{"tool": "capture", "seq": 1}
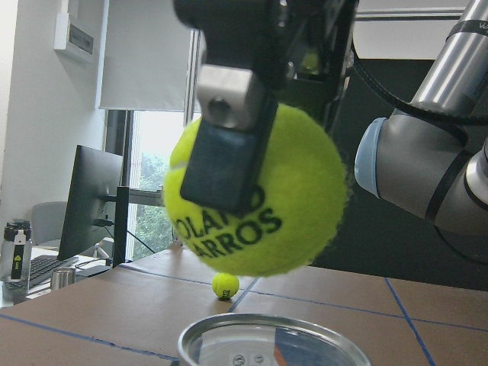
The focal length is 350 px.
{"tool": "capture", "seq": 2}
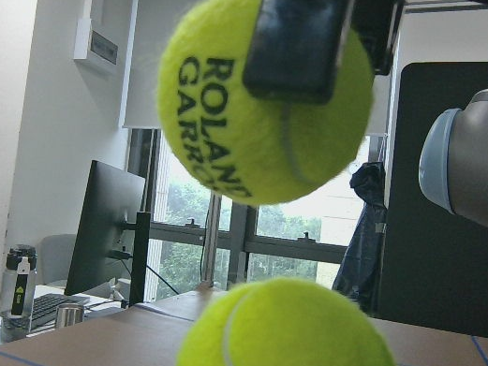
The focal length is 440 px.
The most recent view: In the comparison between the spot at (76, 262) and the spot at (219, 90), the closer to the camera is the spot at (219, 90).
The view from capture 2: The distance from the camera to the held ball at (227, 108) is 5 inches.
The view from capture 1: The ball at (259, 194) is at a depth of 6 inches.
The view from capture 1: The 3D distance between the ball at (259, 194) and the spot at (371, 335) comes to 27 inches.
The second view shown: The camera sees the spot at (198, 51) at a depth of 5 inches.
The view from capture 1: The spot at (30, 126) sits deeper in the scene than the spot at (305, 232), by 81 inches.
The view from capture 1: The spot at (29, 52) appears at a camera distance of 85 inches.
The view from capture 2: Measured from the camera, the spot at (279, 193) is 5 inches away.
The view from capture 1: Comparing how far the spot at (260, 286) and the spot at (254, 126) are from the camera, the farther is the spot at (260, 286).
